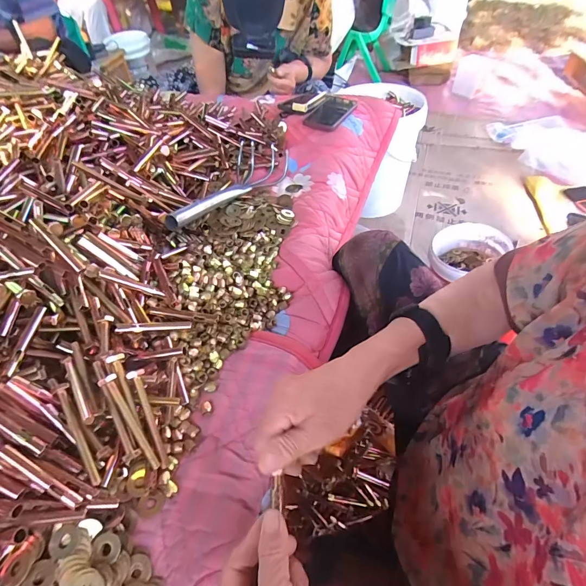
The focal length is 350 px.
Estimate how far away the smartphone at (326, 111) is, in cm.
81.3
